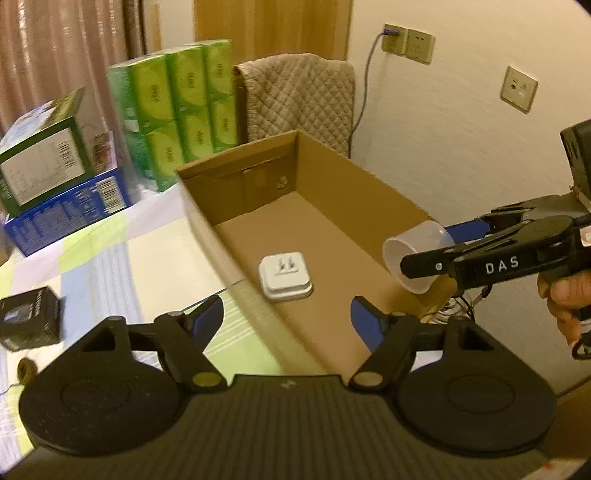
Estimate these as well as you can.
- point (403,17) distance to camera: 21.3in.
- larger camera distance point (417,249) or point (453,196): Point (453,196).
- farther of point (291,198) and point (513,314): Point (513,314).
- camera-to-point (154,221) distance: 17.9in.
- sensor-to-point (225,59) distance: 19.0in.
- Euclidean point (154,221)–point (417,249): 16.8in.
